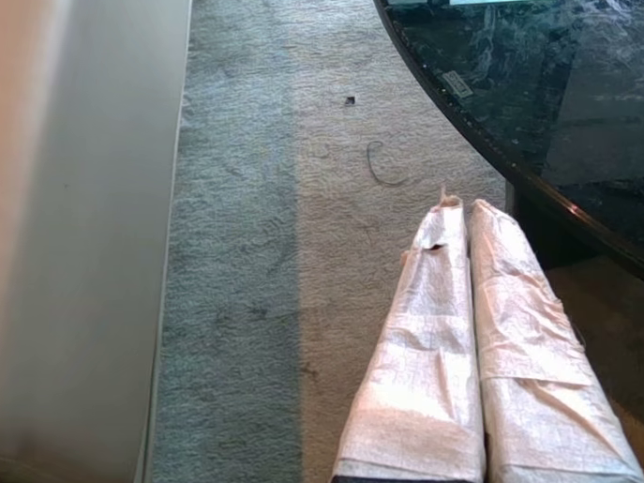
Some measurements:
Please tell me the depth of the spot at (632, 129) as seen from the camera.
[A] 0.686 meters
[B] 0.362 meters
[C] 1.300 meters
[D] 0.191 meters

B

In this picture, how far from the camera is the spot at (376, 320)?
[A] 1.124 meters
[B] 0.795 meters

B

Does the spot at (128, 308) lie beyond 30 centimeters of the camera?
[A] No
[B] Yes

B

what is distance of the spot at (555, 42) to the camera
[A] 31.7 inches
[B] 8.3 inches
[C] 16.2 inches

C

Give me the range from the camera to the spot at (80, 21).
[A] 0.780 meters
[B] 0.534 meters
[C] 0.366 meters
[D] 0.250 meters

B

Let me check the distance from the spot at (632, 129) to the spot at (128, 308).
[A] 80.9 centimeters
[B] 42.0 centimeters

B

